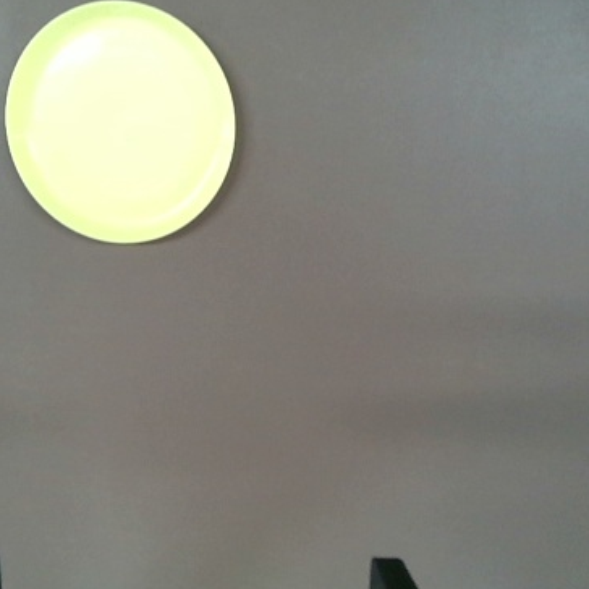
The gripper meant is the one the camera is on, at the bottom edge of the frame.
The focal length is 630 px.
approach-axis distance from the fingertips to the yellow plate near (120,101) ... 373 mm.
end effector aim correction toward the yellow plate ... 78 mm to the left and 217 mm up.
